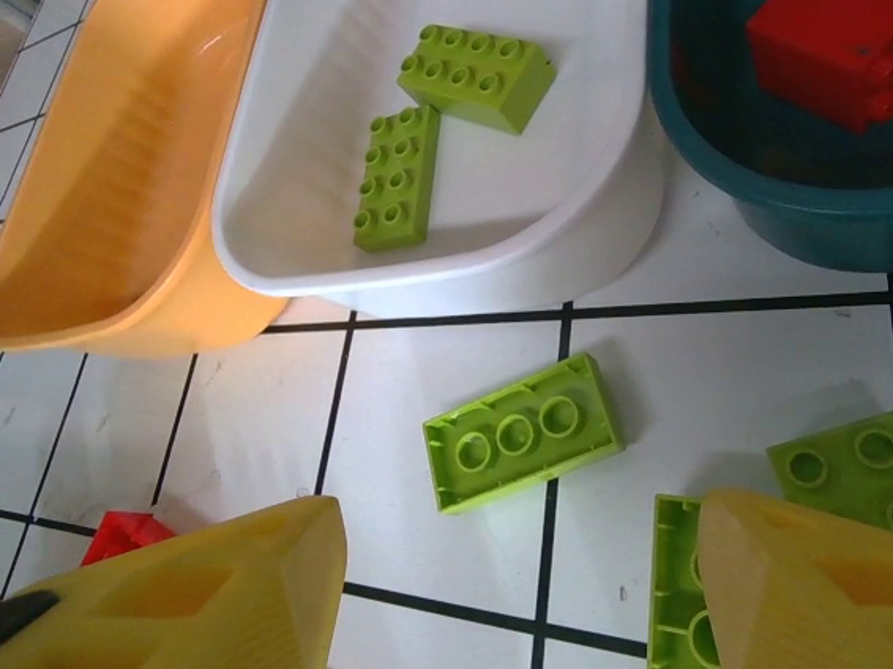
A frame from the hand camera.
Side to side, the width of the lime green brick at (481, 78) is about 0.03 m.
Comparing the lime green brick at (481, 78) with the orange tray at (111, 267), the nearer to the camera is the lime green brick.
